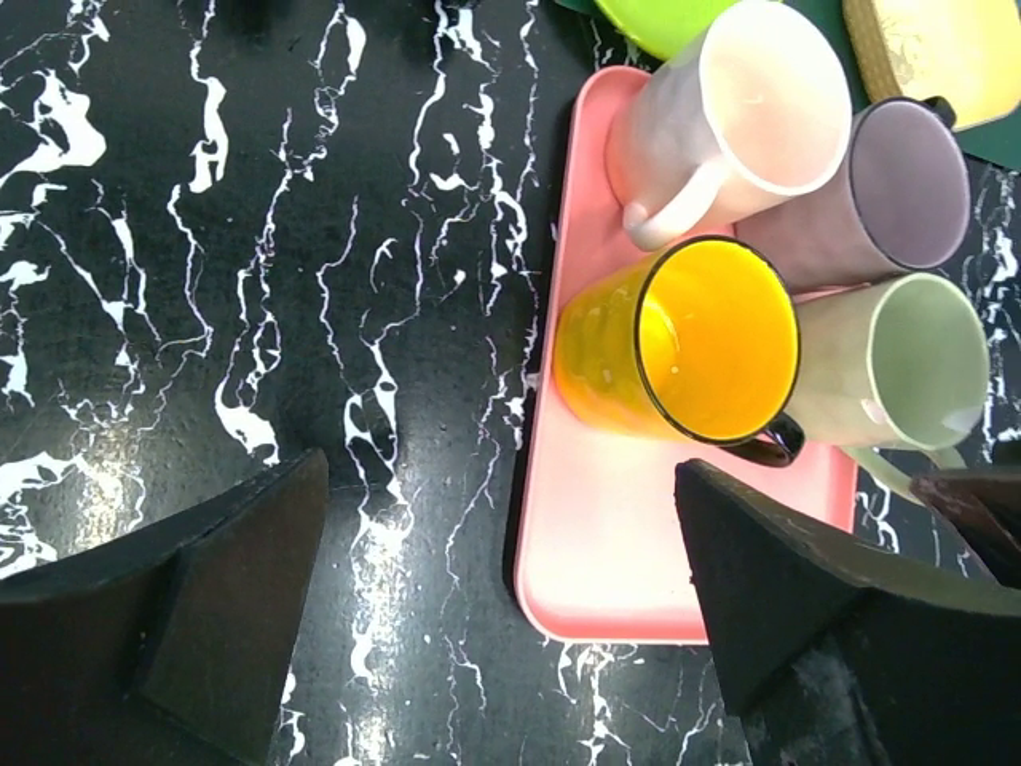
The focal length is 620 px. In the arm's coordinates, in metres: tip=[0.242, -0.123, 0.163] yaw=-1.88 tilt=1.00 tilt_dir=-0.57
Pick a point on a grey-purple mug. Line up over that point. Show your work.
Grey-purple mug: at (887, 216)
Where the gripper would land: (382, 454)
Error right in the picture ≈ 0.225 m
Error up in the picture ≈ 0.120 m
Picture right, in the arm's axes = (cos(yaw), sin(yaw)) = (cos(-1.88), sin(-1.88)) = (-0.304, -0.953)
Picture up, in the arm's axes = (-sin(yaw), cos(yaw)) = (0.953, -0.304)
Move = error right × picture right + error up × picture up = 0.225 × (-0.304, -0.953) + 0.120 × (0.953, -0.304) = (0.046, -0.251) m
Goal = tip + move = (0.242, -0.123) + (0.046, -0.251) = (0.288, -0.374) m
Distance to move = √(0.046² + (-0.251)²) = 0.255 m
Already lined up (within 0.02 m)? 0.255 ≥ 0.02, so no
